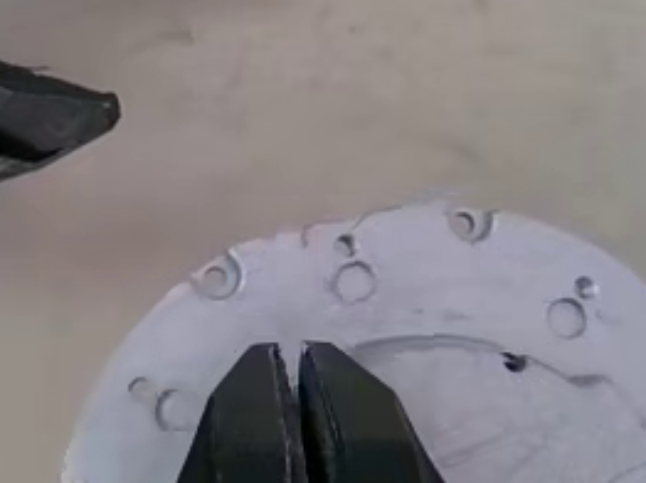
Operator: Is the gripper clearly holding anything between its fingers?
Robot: No, nothing can be seen held between its fingers, which look closed together.
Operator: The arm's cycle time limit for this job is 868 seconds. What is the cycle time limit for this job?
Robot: 868 seconds
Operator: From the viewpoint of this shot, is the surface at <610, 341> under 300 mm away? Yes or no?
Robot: Yes.
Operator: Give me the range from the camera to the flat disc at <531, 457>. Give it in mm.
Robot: 109
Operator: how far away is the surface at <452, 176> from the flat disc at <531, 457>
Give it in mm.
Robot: 111
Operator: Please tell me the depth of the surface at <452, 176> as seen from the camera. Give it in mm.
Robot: 213
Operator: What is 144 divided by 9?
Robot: 16
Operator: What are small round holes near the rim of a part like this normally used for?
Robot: They are normally used for screws, bolts or pins that fasten the part to something else.
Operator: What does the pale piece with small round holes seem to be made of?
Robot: It seems to be made of metal.
